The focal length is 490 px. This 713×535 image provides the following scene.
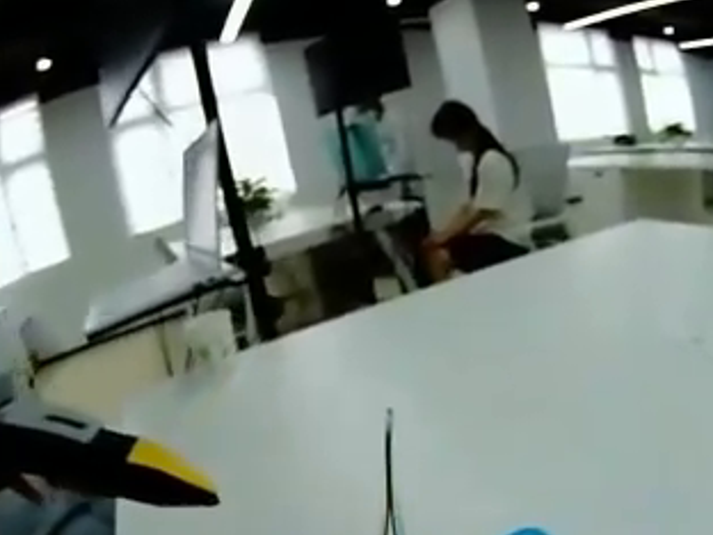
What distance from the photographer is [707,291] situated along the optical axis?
55.1cm

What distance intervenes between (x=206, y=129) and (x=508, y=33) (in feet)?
12.174

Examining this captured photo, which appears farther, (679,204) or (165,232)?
(165,232)

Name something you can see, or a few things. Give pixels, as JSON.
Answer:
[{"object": "tweezers", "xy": [391, 508]}]

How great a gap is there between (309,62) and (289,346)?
1.692 m

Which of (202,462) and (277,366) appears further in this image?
(277,366)

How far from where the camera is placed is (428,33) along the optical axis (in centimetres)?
448.3

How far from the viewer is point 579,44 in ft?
15.771

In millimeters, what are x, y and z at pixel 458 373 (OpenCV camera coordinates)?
(109, 114, 503)

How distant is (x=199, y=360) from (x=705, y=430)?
1.943 feet

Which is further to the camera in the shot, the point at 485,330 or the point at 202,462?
the point at 485,330

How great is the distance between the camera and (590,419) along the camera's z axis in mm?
360

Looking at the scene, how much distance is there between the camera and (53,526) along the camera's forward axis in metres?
0.635

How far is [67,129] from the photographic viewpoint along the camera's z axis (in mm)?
3548

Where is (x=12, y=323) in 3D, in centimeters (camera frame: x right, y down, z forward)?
(-311.0, 41.5, 353.1)

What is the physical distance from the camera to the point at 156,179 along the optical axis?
12.629 ft

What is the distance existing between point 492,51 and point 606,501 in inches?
157.96

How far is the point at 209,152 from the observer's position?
788mm
